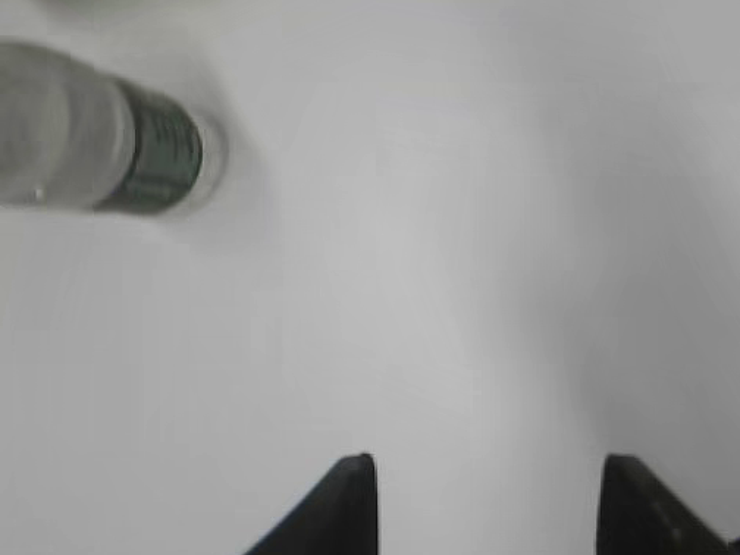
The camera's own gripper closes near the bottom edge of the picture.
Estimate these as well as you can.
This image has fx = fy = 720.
To line the tool tip up with the bottle at (93, 141), do you move up or down in the image? -> Up
How far should you strafe to line up with the bottle at (93, 141)? Round it. Say it as you would aloud. -> Five inches to the left
How far does the hand have to reach forward to get level with the bottle at (93, 141)? Round it. Say it as you would aloud. -> Six inches
